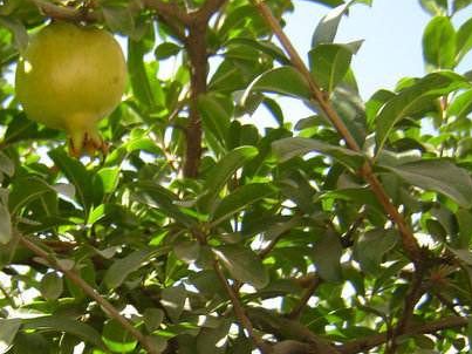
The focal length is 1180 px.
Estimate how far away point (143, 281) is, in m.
0.845
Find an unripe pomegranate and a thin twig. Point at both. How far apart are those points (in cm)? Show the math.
Unripe pomegranate: pixel (72, 81), depth ≈ 82.2 cm
Thin twig: pixel (122, 322), depth ≈ 67.9 cm
Offset in the image plane ≈ 16.8 cm
Depth offset = 82.2 - 67.9 = 14.3 cm
Distance = √(offset in the image plane² + depth offset²) = √(16.8² + 14.3²) = 22.1 cm
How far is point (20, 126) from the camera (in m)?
0.986
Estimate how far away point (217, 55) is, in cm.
95.1
